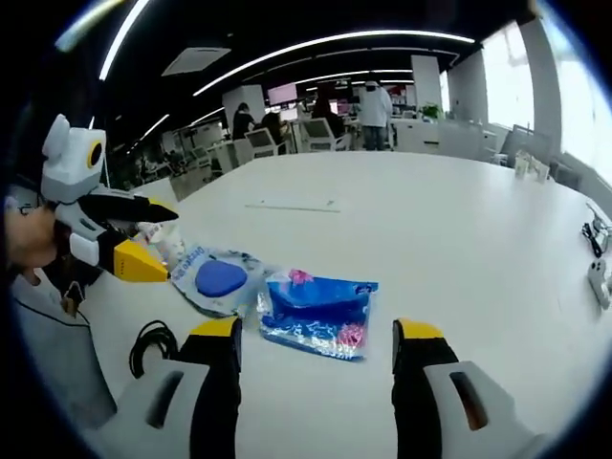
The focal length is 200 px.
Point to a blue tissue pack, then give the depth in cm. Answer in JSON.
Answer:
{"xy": [316, 313], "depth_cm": 21.9}

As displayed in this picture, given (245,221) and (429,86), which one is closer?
(245,221)

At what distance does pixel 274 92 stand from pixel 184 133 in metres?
3.325

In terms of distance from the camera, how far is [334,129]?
7.935ft

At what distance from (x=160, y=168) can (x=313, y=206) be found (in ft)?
19.200

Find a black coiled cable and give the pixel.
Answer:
(153, 342)

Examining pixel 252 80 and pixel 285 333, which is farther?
pixel 252 80

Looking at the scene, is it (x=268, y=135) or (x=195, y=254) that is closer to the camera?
(x=195, y=254)

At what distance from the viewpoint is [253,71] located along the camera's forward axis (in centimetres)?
393.5

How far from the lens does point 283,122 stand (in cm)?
298.3

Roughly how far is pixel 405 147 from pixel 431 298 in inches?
113.37

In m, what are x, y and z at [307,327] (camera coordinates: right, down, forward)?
(-0.009, 0.109, 0.217)

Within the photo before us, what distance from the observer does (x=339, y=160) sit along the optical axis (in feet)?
2.631

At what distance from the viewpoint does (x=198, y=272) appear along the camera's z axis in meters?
0.318

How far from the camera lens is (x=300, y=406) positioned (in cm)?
14.2

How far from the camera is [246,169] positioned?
3.169 ft

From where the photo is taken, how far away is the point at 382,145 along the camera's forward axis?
244.4 centimetres

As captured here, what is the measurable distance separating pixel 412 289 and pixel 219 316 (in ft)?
0.882

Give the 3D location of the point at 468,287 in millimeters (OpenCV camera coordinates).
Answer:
(213, 75, 215)
